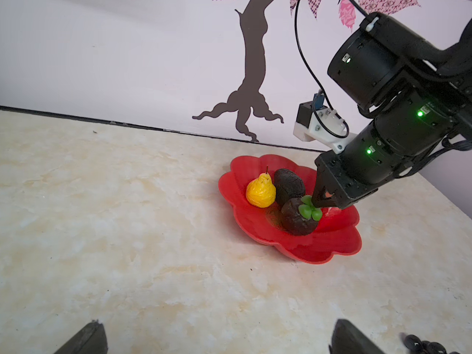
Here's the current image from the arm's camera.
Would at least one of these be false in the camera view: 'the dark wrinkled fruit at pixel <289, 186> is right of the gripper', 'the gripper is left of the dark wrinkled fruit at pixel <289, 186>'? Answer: no
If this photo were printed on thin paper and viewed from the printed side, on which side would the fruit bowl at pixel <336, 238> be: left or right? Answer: right
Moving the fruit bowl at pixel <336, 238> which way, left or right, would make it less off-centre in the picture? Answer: left
